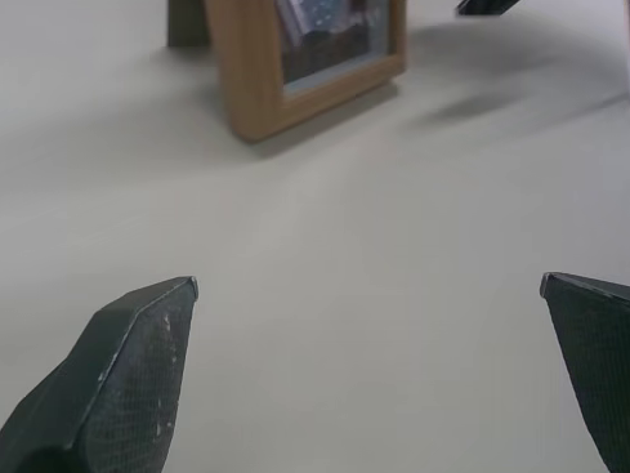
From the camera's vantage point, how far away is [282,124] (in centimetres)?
24.8

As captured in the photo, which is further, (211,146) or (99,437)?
(211,146)

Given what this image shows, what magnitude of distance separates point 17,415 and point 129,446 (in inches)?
0.58

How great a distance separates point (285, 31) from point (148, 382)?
0.198m

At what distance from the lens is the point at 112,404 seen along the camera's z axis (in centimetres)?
6.3

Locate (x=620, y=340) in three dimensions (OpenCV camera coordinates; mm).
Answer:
(46, 16, 76)

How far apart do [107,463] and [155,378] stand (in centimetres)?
1.7

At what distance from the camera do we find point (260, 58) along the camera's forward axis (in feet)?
0.740

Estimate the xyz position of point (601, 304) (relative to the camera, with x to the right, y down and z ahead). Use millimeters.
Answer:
(46, 11, 81)

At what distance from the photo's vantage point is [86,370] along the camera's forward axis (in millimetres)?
63

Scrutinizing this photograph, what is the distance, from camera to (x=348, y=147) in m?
0.260

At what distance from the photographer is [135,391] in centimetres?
7.0

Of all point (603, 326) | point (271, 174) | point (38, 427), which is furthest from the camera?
point (271, 174)

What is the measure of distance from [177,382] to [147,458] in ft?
0.056

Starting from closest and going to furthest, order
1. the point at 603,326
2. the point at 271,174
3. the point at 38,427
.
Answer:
the point at 38,427
the point at 603,326
the point at 271,174

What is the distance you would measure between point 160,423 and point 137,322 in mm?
18

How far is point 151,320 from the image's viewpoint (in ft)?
0.256

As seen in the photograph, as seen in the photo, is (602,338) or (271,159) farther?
(271,159)

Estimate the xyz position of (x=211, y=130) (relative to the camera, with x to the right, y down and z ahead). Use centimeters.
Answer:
(-5.0, -5.1, 25.0)

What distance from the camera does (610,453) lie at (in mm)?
78

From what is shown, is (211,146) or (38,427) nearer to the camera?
(38,427)

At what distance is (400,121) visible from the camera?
28.1 centimetres
